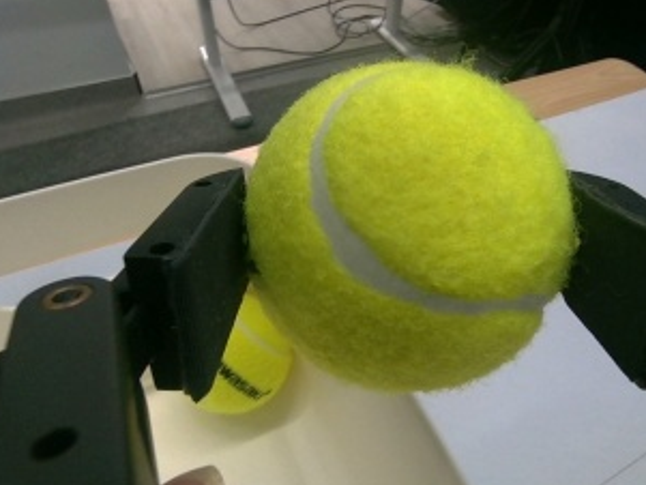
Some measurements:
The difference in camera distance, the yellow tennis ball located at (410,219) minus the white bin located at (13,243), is -13.2cm.
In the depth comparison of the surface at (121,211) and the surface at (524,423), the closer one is the surface at (121,211).
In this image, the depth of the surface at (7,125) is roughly 161.2cm.
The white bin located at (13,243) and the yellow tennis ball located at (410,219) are 19.8cm apart.
